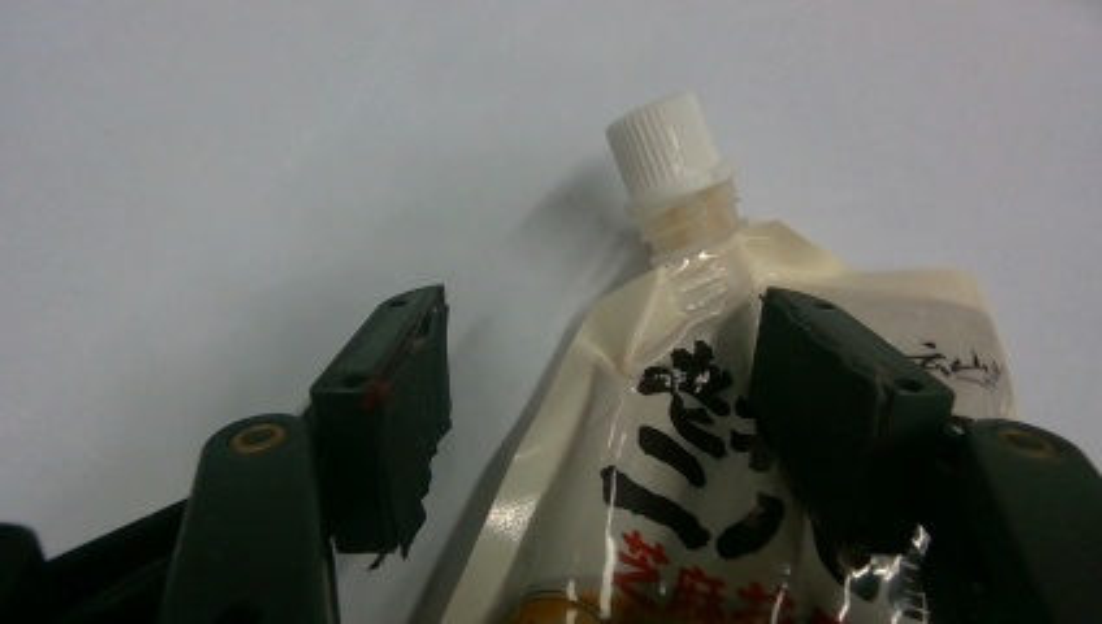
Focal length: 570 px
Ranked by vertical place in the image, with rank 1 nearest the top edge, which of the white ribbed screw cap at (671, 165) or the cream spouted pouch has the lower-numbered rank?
the white ribbed screw cap
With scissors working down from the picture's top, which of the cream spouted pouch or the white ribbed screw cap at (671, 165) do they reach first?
the white ribbed screw cap
